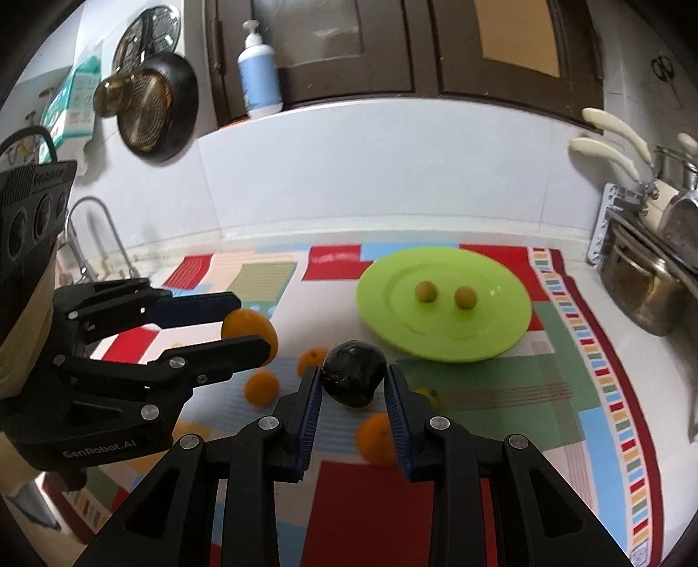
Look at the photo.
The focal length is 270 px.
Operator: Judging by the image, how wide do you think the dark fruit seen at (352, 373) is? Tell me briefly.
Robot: The dark fruit seen at (352, 373) measures 0.026 metres across.
